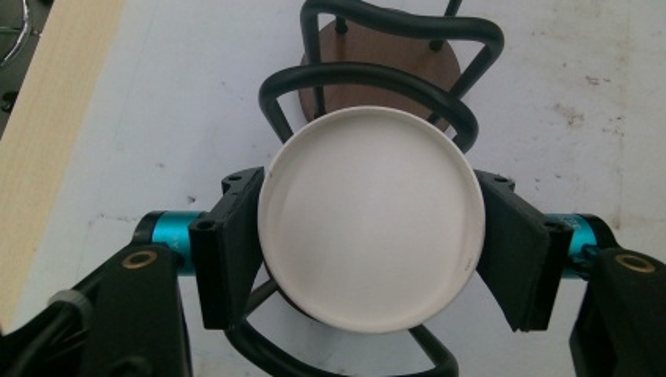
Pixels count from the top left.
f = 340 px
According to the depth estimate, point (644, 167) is 22.0 cm from the camera.
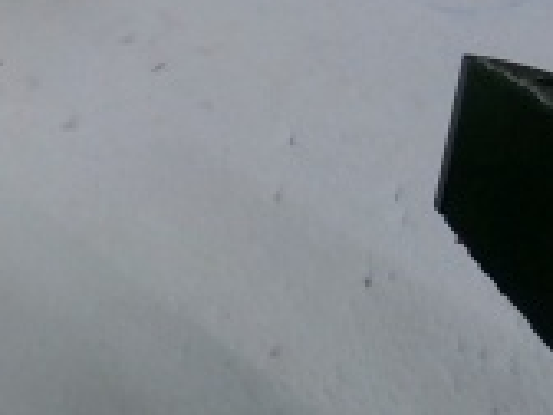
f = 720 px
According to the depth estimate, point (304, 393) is 14.4 cm from the camera.
